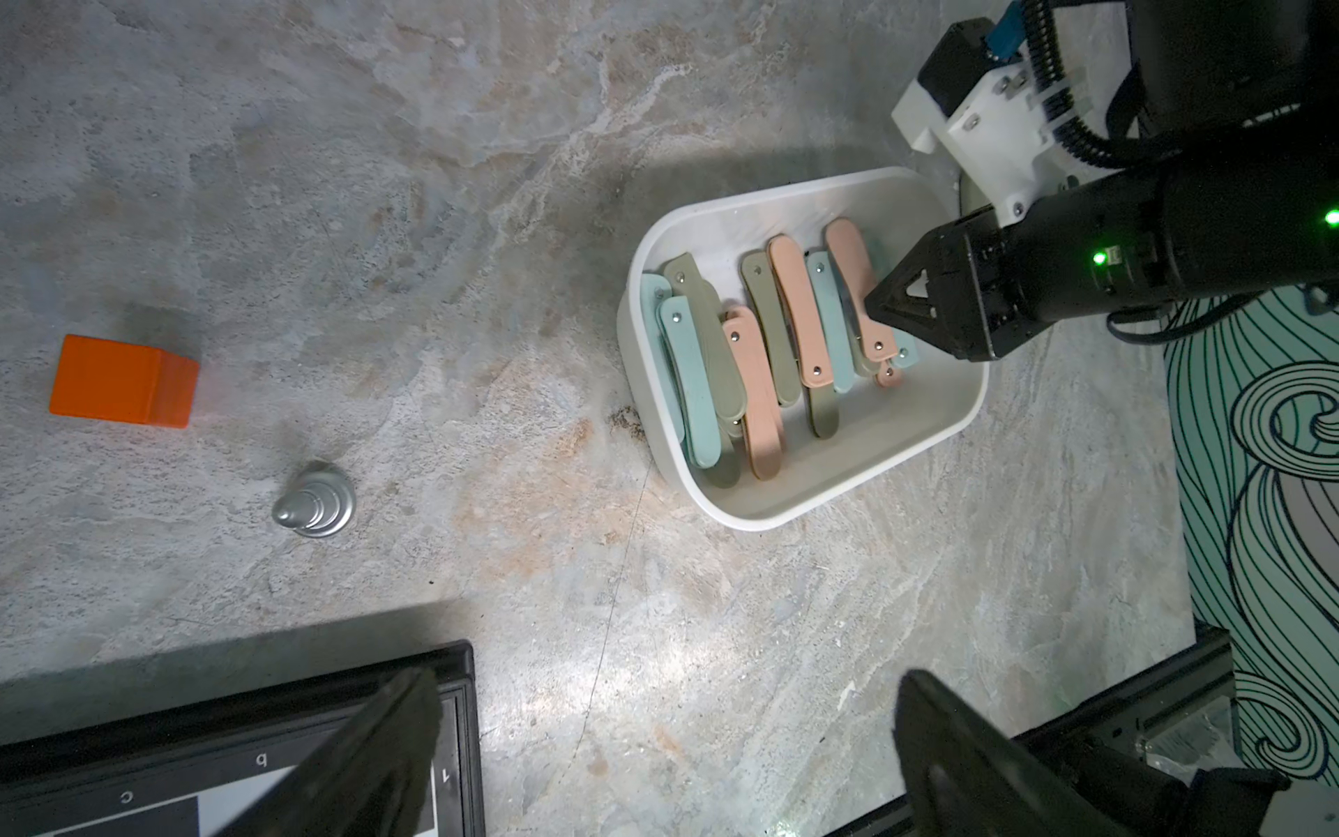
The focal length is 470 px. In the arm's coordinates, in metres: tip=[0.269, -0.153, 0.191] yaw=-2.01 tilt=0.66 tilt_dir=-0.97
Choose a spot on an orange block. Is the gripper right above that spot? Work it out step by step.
Orange block: at (118, 381)
Going straight down, the gripper lands at: (542, 550)
Gap right in the picture ≈ -0.165 m
Gap up in the picture ≈ 0.075 m
Picture right, in the arm's axes = (cos(yaw), sin(yaw)) = (cos(-2.01), sin(-2.01)) = (-0.425, -0.905)
Picture up, in the arm's axes = (-sin(yaw), cos(yaw)) = (0.905, -0.425)
Move = gap right × picture right + gap up × picture up = -0.165 × (-0.425, -0.905) + 0.075 × (0.905, -0.425) = (0.138, 0.117) m
New position = tip + move = (0.269, -0.153) + (0.138, 0.117) = (0.407, -0.036) m
Distance to move = √(0.138² + 0.117²) = 0.181 m
Lined up (within 0.02 m)? 0.181 ≥ 0.02, so no
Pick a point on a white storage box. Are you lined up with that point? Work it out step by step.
White storage box: at (895, 423)
Going straight down, the gripper lands at: (542, 550)
Gap right in the picture ≈ 0.232 m
Gap up in the picture ≈ 0.073 m
Picture right, in the arm's axes = (cos(yaw), sin(yaw)) = (cos(-2.01), sin(-2.01)) = (-0.425, -0.905)
Picture up, in the arm's axes = (-sin(yaw), cos(yaw)) = (0.905, -0.425)
Move = gap right × picture right + gap up × picture up = 0.232 × (-0.425, -0.905) + 0.073 × (0.905, -0.425) = (-0.033, -0.241) m
New position = tip + move = (0.269, -0.153) + (-0.033, -0.241) = (0.236, -0.394) m
Distance to move = √((-0.033)² + (-0.241)²) = 0.243 m
Lined up (within 0.02 m)? 0.243 ≥ 0.02, so no
